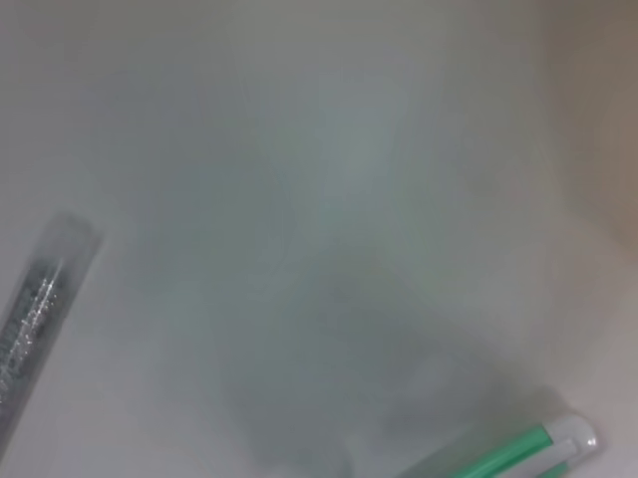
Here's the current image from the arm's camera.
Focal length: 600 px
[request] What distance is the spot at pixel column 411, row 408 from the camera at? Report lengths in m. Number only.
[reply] 0.196
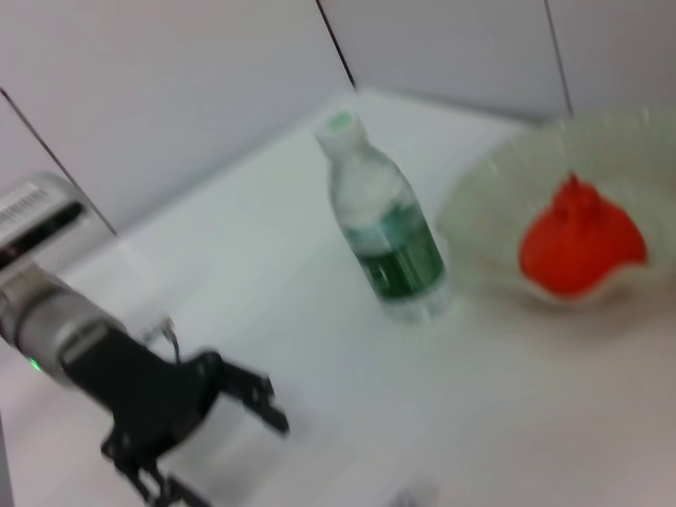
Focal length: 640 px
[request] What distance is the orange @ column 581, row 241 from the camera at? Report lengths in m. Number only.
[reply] 0.420
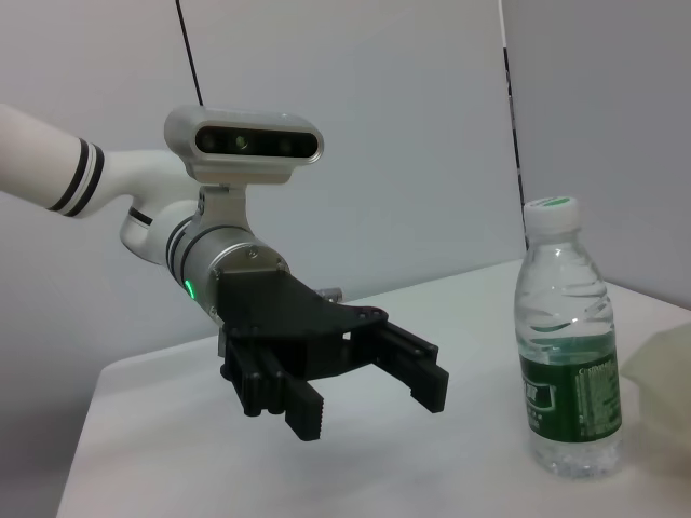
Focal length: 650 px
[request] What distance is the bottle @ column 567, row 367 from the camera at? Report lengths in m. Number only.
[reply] 0.401
